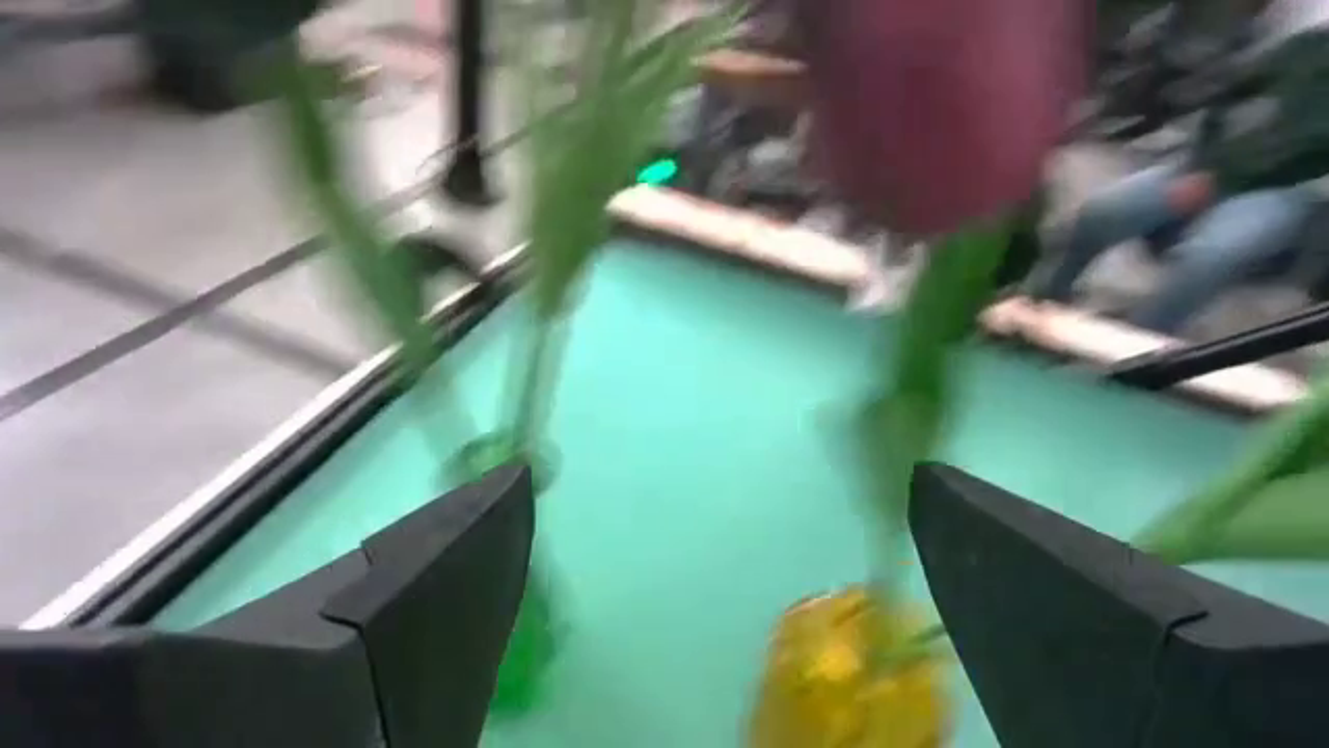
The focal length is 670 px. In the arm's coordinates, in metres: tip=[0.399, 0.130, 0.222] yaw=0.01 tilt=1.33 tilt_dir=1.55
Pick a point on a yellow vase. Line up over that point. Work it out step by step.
Yellow vase: at (833, 705)
Going straight down, the gripper lands: below the picture
Gap right in the picture ~ 0.073 m
Gap up in the picture ~ 0.058 m
Picture right, in the arm's axes = (cos(yaw), sin(yaw)) = (cos(0.01), sin(0.01)) = (1.000, 0.010)
Picture up, in the arm's axes = (-sin(yaw), cos(yaw)) = (-0.010, 1.000)
Move = gap right * picture right + gap up * picture up = 0.073 * (1.000, 0.010) + 0.058 * (-0.010, 1.000) = (0.072, 0.059) m
Target = tip + move = (0.399, 0.130) + (0.072, 0.059) = (0.471, 0.189) m
Length of the move = sqrt(0.072**2 + 0.059**2) = 0.093 m
Lined up to begin with (within 0.02 m)? 0.093 >= 0.02, so no
